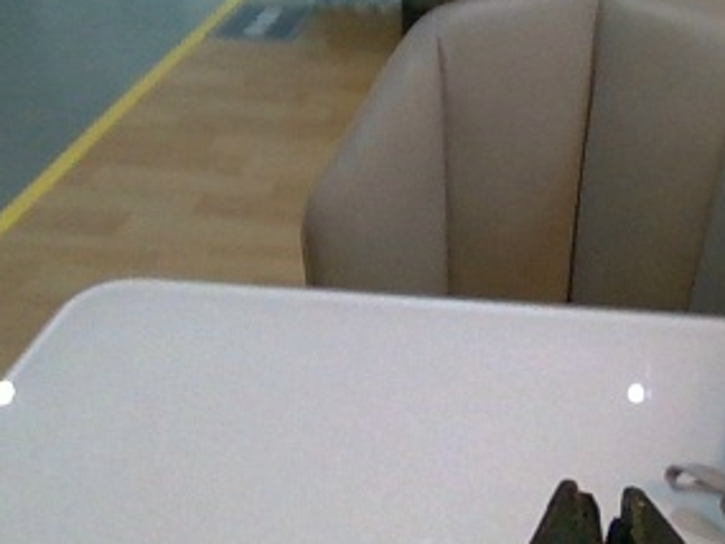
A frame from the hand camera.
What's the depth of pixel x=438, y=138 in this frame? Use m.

0.886 metres

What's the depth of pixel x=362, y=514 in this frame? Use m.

0.590 metres

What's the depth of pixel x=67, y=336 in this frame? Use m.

0.770 metres

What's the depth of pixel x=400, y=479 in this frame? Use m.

0.614 metres

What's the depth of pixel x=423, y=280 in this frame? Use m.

0.928 metres

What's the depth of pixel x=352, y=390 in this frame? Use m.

0.696 metres

